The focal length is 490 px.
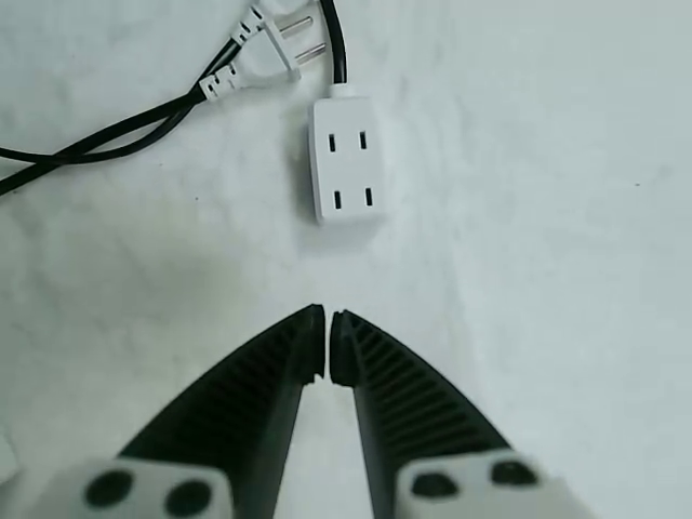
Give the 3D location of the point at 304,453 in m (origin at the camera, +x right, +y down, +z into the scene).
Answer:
(-0.021, 0.080, 0.203)

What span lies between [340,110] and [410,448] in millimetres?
136

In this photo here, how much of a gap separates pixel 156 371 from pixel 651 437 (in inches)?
8.24

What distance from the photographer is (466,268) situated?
0.677ft

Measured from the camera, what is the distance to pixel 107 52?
20.5cm

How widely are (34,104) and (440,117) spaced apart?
0.560 feet

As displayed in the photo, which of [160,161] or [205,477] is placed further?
[160,161]

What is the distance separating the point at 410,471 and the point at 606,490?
17.2 cm

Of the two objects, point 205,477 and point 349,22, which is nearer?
point 205,477

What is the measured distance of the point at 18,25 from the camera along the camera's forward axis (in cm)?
20.4

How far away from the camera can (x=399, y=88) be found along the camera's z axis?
208 millimetres

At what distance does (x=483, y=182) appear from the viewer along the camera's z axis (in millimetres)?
207

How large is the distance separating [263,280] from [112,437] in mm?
89

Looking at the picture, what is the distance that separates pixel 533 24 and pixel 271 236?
0.14m

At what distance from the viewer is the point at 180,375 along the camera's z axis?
7.98 inches

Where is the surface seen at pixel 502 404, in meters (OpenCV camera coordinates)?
(0.061, 0.061, 0.205)

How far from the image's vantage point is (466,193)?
20.7 cm

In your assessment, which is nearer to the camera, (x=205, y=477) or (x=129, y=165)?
(x=205, y=477)

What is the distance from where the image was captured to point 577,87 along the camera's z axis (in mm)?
209

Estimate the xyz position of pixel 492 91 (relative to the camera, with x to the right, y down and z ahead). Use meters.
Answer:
(0.058, -0.072, 0.208)

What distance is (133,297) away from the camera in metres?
0.20
